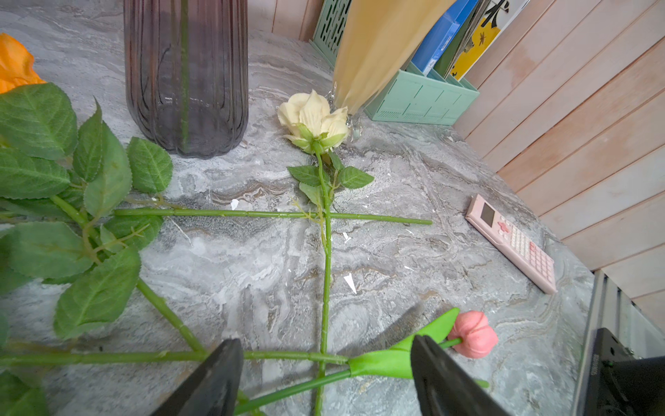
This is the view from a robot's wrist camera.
I'd like the distance from the camera to the spot at pixel <176, 68>. (in inches) A rough figure will do. Spell it out.
seven inches
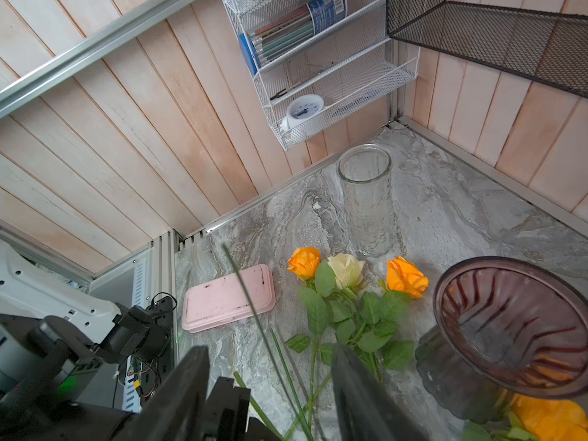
I'd like the distance from the camera to the spot at pixel <66, 195>. (in inches) A rough figure will do. Spell it out.
twenty-one inches
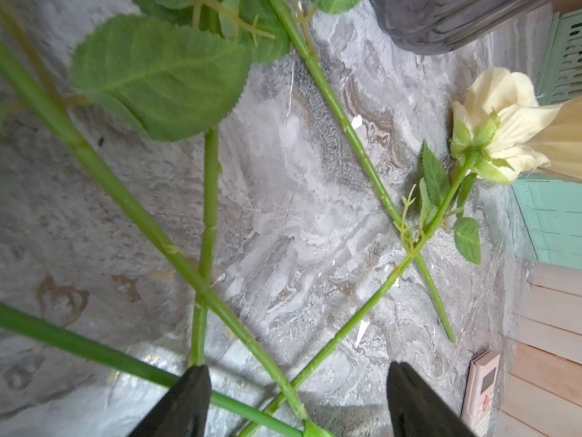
I'd like the distance from the camera to the spot at pixel <30, 377>. (in inches) A rough figure will do. Spell it out.
three inches
